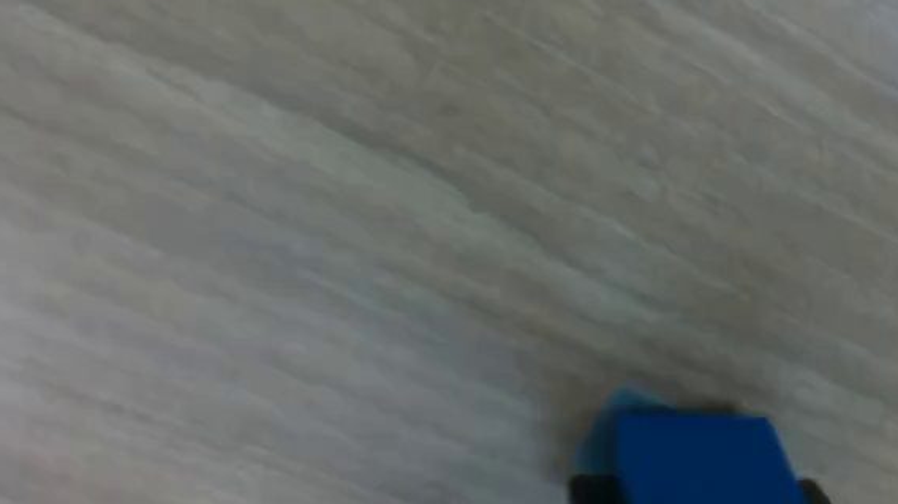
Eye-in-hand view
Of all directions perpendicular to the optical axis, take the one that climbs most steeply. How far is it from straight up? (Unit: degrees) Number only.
62
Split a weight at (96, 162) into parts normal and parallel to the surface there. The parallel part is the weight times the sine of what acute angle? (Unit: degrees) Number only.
0
